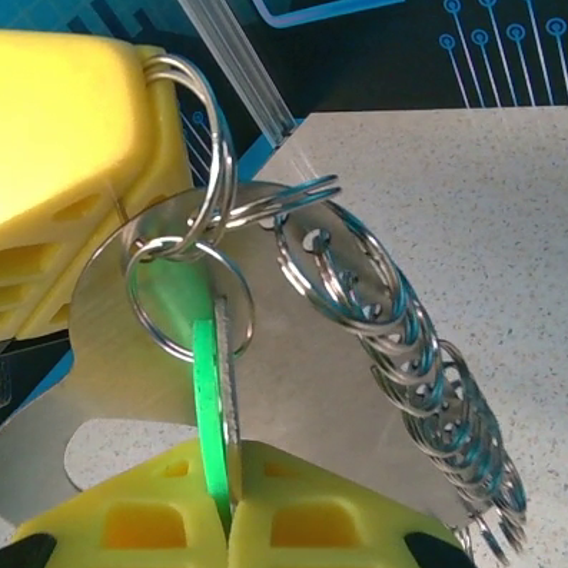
What lateral correction lines the TCP up with the tiny green-headed metal key at <206, 391> in inches? Positive means right.
-0.1
Teleop question: on the wrist feed, do I drive up or down to aim at the tiny green-headed metal key at <206, 391>?
up
